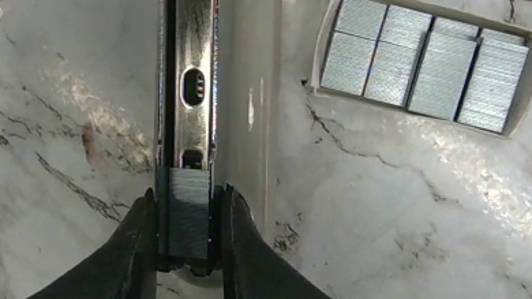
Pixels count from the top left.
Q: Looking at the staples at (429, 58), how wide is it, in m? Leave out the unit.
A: 0.012
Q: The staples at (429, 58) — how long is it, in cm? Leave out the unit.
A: 2.2
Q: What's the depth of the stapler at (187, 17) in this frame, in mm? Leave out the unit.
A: 136
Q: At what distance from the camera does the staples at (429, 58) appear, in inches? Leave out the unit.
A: 5.8
